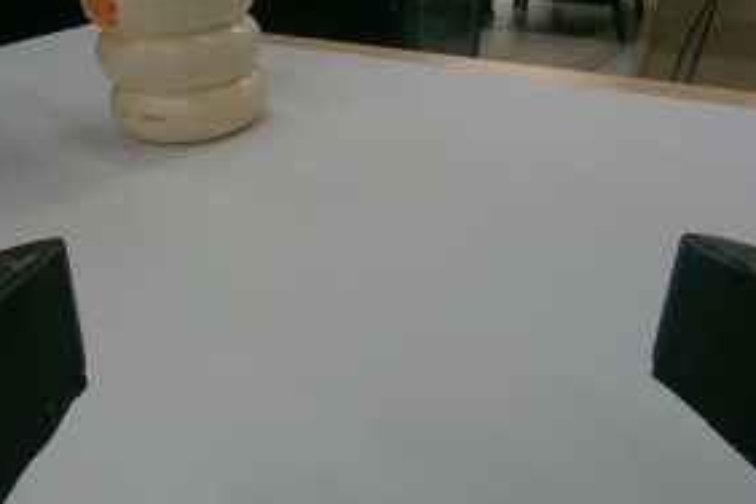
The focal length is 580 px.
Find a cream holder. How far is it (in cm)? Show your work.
Position in the image: (178, 38)
Edges: (98, 55), (258, 38)
Apparent span = √((258 − 98)² + (55 − 38)²) = 161 px
Actual span ≈ 9.6 cm
Distance = focal length × actual span ÷ apparent span = 580 × 9.6 ÷ 161 = 34.6 cm
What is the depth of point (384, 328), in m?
0.211
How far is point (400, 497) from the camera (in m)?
0.154
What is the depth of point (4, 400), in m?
0.070
